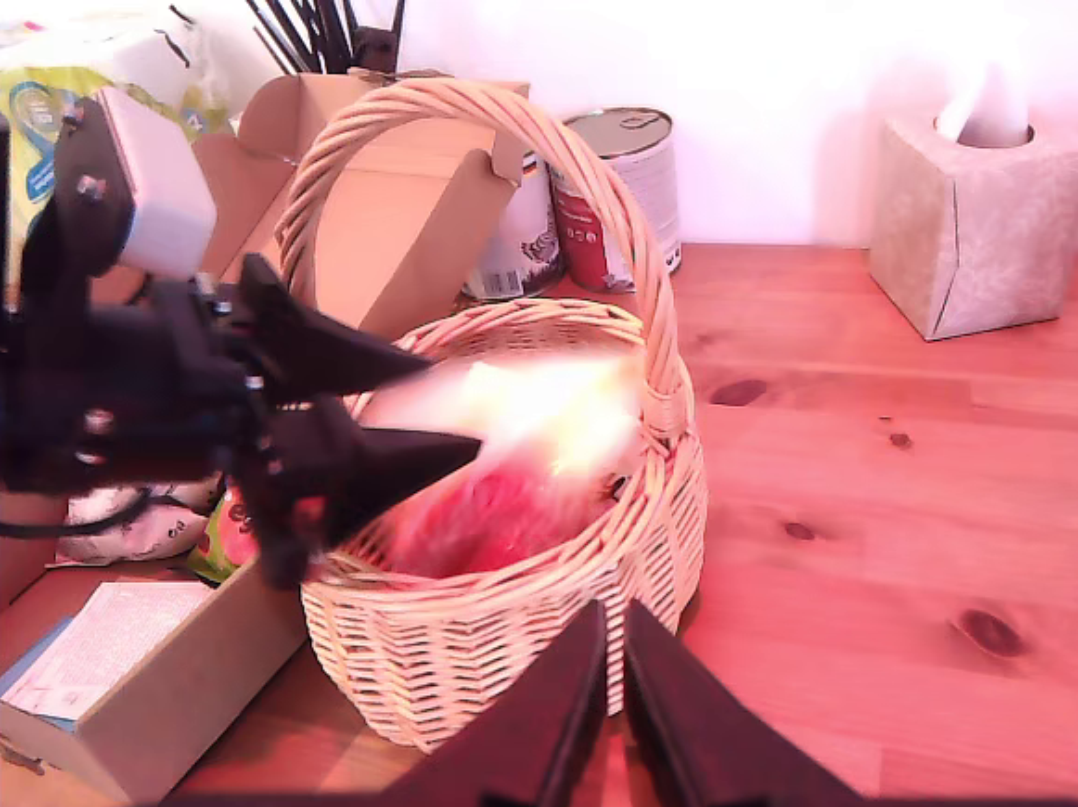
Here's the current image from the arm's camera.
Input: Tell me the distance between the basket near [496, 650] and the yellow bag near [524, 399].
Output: Roughly 136 millimetres.
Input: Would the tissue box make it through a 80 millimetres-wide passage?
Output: no
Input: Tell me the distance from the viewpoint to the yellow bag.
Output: Maybe 413 millimetres.
